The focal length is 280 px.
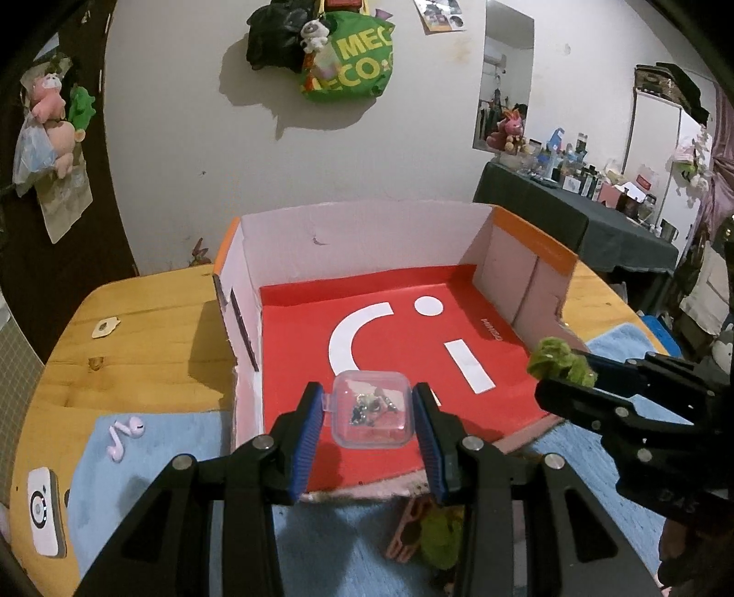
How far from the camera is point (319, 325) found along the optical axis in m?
0.28

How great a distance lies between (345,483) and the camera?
16.1 cm

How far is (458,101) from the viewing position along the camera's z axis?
930mm

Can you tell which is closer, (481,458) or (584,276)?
(481,458)

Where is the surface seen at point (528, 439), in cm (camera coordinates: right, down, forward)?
(9.9, 7.5, 14.3)

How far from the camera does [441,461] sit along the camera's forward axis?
0.248 feet

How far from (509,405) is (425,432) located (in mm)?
155

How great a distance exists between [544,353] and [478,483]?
0.10m

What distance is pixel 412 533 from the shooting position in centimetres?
13.4

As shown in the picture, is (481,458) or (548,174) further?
(548,174)

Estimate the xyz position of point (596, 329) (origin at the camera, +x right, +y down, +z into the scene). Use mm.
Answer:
(327, 16, 305)

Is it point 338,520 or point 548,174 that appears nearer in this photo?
point 338,520

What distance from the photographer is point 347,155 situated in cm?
106.0

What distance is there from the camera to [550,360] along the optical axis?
12.7 cm

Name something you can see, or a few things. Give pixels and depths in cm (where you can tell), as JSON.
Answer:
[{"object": "open cardboard box", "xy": [367, 230], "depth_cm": 27.3}, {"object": "small clear plastic case", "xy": [371, 409]}, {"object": "white case", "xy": [43, 510]}, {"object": "green toy", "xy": [559, 363], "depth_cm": 12.3}, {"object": "wooden table", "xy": [151, 331], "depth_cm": 27.1}]

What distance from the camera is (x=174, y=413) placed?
0.19 metres

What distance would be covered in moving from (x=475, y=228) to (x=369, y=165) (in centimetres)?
99.7

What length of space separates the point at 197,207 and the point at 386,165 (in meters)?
0.89
